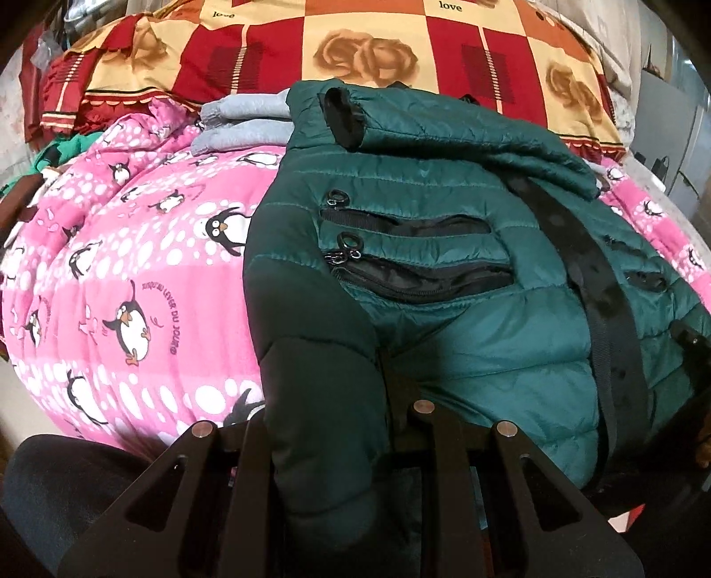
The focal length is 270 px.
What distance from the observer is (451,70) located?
40.1 centimetres

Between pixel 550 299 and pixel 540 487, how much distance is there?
108mm

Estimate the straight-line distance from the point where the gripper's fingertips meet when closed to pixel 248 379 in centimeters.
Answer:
5.6

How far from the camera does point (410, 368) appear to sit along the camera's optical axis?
11.3 centimetres

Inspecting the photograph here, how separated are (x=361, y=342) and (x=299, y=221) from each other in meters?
0.076

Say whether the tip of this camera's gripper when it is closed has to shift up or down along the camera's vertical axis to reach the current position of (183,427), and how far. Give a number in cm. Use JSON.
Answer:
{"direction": "down", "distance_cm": 4.6}

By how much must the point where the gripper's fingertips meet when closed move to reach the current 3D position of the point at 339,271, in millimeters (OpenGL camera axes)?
(-6, 44, 0)

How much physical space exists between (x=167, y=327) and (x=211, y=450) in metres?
0.110

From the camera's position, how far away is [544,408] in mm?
95

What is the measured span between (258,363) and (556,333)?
137 millimetres

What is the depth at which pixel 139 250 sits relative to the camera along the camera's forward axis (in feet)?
0.567

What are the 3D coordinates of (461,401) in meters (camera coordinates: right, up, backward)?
(0.047, -0.047, -0.103)

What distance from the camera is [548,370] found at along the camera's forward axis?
104mm

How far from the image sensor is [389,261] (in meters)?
0.136

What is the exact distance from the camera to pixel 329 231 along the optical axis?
0.472ft

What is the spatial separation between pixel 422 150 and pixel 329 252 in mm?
142

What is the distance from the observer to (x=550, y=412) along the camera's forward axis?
9.3cm

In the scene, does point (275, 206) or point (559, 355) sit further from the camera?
point (275, 206)

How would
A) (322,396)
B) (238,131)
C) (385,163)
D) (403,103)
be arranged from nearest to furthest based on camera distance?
(322,396), (385,163), (403,103), (238,131)

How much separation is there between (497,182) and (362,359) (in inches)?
7.74

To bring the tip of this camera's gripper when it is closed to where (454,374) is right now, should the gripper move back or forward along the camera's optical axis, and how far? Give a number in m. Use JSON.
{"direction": "back", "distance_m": 0.020}

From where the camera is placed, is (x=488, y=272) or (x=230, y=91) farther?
(x=230, y=91)

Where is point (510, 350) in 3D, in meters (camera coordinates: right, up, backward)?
(0.073, -0.027, -0.110)

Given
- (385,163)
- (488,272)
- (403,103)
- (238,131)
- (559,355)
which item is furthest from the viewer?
(238,131)

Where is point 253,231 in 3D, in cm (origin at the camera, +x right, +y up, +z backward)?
(-5.0, 3.0, -13.0)

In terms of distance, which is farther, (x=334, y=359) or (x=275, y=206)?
(x=275, y=206)

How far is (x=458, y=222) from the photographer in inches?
6.07
